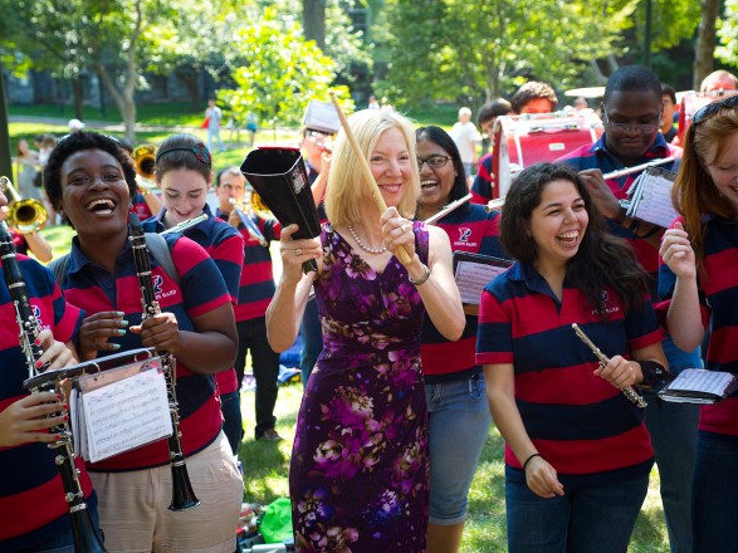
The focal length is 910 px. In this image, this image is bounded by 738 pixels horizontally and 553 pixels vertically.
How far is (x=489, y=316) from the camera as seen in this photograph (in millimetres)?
3319

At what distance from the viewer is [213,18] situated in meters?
35.2

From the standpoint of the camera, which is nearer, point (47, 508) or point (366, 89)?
point (47, 508)

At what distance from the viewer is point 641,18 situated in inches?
1061

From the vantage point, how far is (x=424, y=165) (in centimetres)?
453

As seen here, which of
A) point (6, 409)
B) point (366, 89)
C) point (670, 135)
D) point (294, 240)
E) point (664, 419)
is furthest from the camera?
point (366, 89)

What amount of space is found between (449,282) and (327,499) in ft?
3.05

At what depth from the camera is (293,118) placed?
17.8 meters

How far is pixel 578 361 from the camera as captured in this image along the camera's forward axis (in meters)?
3.22

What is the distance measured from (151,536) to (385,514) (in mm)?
847

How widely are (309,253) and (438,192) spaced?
62.5 inches

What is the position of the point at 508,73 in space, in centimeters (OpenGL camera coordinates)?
(504, 734, -3275)

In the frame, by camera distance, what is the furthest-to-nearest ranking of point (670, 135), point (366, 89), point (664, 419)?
point (366, 89), point (670, 135), point (664, 419)

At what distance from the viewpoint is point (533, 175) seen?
348 centimetres

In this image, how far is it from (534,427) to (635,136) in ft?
5.48

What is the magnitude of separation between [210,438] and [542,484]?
1.22m

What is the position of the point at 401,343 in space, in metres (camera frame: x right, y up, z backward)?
(0.12, -0.26, -3.46)

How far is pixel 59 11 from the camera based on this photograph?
33.8 metres

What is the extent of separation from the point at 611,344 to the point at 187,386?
1552 millimetres

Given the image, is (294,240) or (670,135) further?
(670,135)

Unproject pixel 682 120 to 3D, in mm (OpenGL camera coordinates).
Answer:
(2260, 1130, -6525)

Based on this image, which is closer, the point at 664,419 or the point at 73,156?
the point at 73,156

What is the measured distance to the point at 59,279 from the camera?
3.35m
